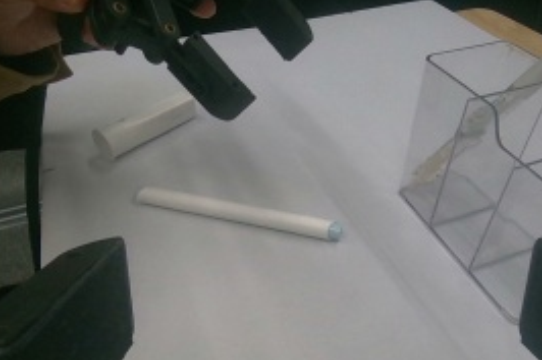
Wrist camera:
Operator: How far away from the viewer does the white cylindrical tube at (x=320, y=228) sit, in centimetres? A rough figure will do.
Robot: Somewhere near 28 cm.
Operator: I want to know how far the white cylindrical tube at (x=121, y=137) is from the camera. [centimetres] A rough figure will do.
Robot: About 34 cm.
